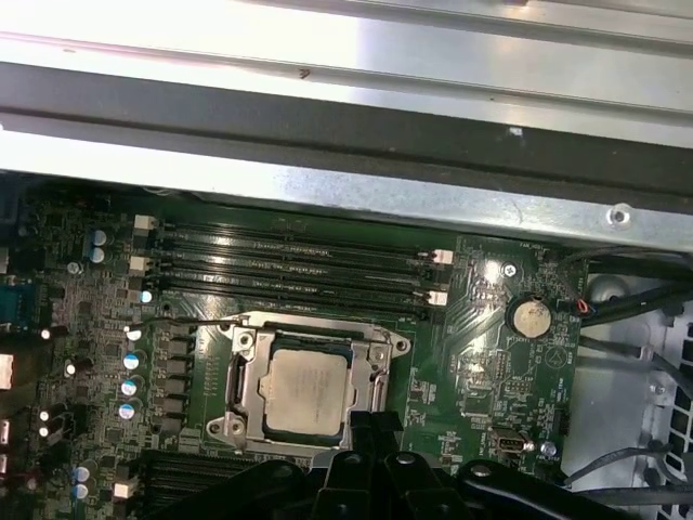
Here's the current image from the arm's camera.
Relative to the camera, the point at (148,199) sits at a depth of 22 cm.
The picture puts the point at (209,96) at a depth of 8 cm.
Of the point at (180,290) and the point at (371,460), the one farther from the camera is the point at (180,290).
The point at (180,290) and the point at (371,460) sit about 15 cm from each other.
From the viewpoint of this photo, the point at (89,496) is 23 cm away.
